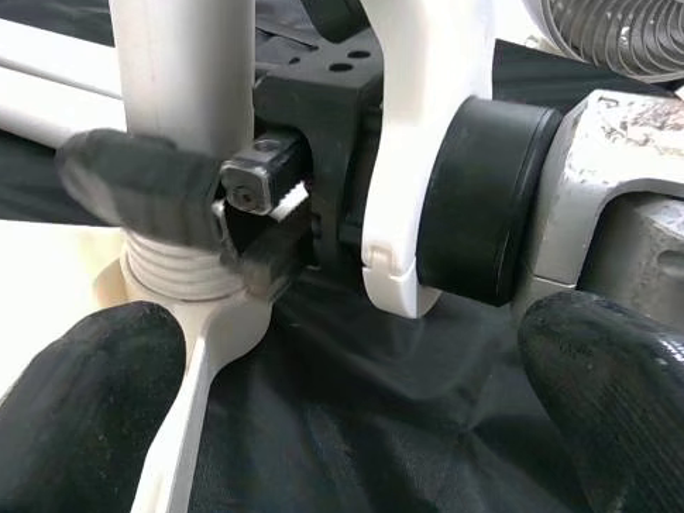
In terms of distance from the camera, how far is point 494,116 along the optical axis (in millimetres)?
123

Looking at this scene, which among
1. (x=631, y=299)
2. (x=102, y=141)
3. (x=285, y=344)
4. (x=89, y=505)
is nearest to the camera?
(x=89, y=505)

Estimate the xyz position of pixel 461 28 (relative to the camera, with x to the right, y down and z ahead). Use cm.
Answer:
(2.3, -4.4, 11.7)

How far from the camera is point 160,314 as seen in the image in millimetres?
91

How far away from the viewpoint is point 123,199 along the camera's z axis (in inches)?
5.98

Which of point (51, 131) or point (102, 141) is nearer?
point (102, 141)

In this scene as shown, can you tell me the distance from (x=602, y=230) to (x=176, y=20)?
10.9 centimetres

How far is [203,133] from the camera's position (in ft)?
0.511

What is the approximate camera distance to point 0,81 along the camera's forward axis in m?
0.285

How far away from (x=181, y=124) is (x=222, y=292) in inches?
2.39

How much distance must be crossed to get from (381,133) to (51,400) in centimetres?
8.5

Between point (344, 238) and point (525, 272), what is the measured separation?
1.59 inches

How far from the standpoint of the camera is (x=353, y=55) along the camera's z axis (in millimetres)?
143

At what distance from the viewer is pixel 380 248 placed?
12.6 cm

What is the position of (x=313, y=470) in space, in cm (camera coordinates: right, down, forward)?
(-1.0, 7.2, 19.1)

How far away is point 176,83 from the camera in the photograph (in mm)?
150

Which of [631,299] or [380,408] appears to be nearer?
[631,299]

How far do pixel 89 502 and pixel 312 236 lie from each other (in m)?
0.093

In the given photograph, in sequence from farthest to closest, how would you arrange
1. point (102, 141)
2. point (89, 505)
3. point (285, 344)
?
point (285, 344) → point (102, 141) → point (89, 505)

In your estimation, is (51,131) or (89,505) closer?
(89,505)

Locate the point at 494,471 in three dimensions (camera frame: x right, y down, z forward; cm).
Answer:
(5.1, 7.3, 19.7)

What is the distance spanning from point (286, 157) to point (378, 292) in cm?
3.7

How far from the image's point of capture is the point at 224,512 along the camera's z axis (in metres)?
0.177
